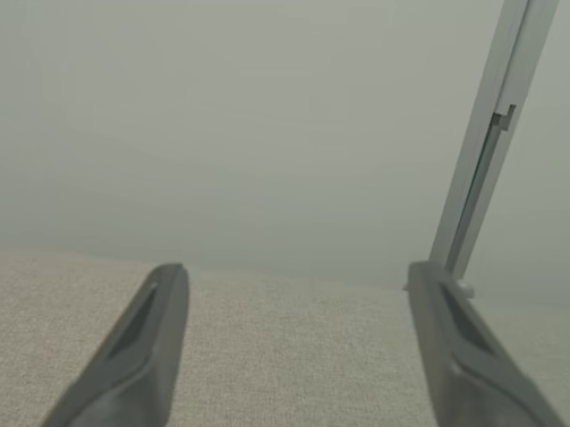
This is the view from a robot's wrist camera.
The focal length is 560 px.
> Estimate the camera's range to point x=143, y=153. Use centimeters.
The depth is 70.4 cm.
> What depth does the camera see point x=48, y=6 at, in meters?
It's about 0.628 m away.
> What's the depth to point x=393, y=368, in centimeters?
Maybe 36.2 cm.
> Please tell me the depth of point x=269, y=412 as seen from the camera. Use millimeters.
Looks like 309 mm.
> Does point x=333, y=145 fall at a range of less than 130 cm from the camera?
Yes
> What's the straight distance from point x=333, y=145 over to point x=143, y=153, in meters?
About 0.239 m.
